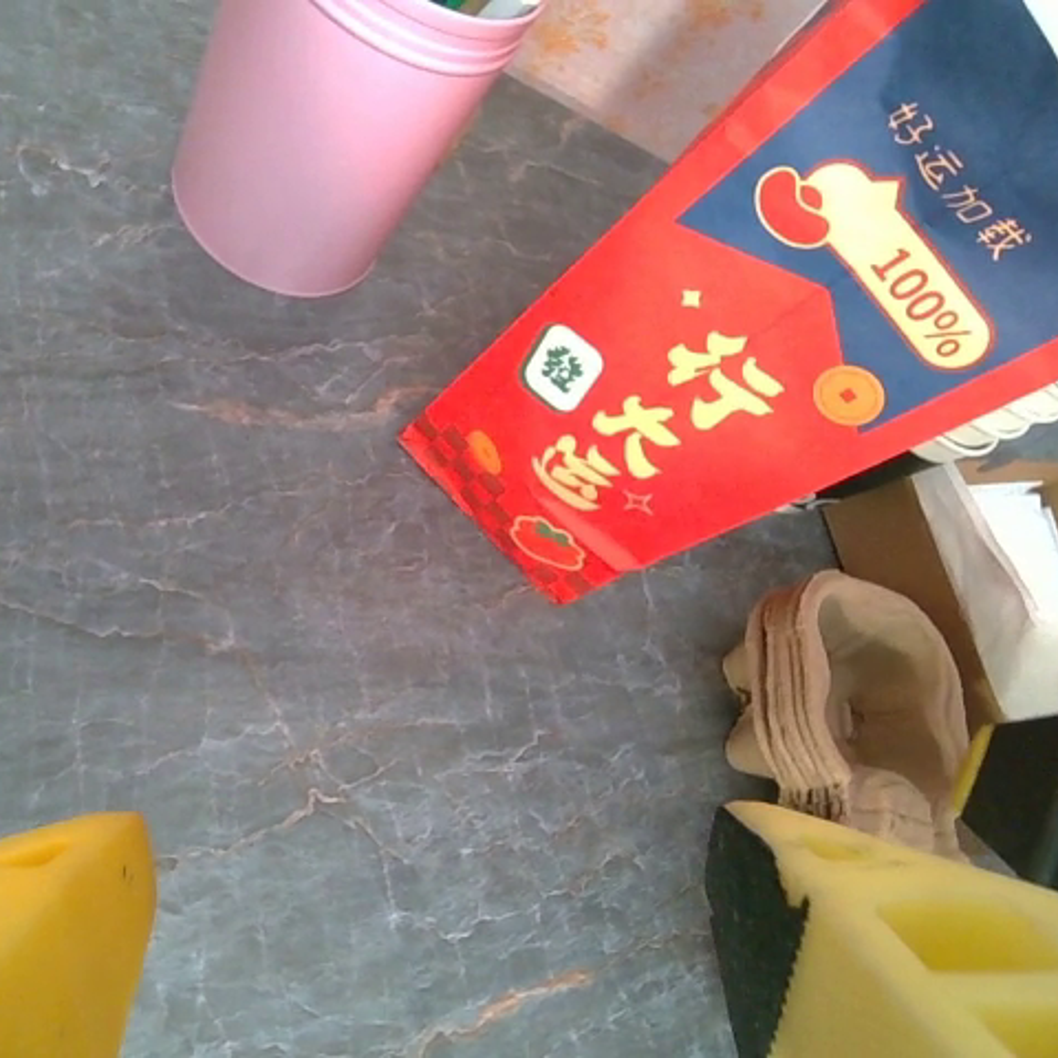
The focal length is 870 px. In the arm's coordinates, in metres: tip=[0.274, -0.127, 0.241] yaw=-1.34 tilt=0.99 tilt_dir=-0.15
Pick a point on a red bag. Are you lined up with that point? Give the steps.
Red bag: at (882, 252)
Spot straight below the gripper: (89, 905)
Error right in the picture ≈ 0.150 m
Error up in the picture ≈ 0.158 m
Picture right, in the arm's axes = (cos(yaw), sin(yaw)) = (cos(-1.34), sin(-1.34)) = (0.229, -0.973)
Picture up, in the arm's axes = (-sin(yaw), cos(yaw)) = (0.973, 0.229)
Move = error right * picture right + error up * picture up = 0.150 * (0.229, -0.973) + 0.158 * (0.973, 0.229) = (0.188, -0.110) m
Goal = tip + move = (0.274, -0.127) + (0.188, -0.110) = (0.462, -0.237) m
Distance to move = sqrt(0.188^2 + (-0.110)^2) = 0.218 m
Lined up (within 0.02 m)? 0.218 >= 0.02, so no
